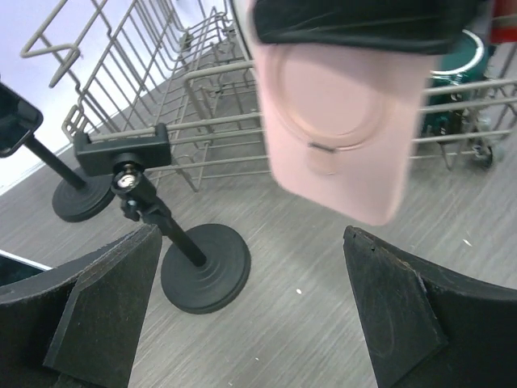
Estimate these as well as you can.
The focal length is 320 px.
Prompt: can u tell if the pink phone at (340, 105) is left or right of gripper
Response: right

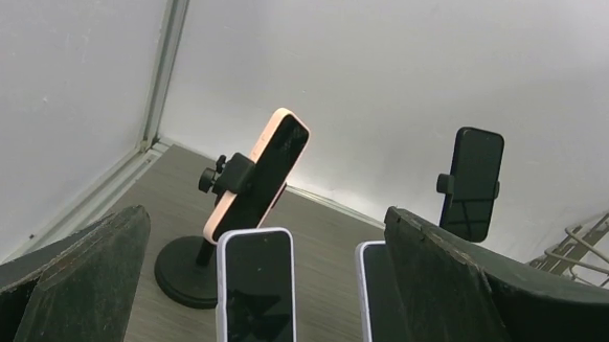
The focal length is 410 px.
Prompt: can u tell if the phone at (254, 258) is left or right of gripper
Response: left

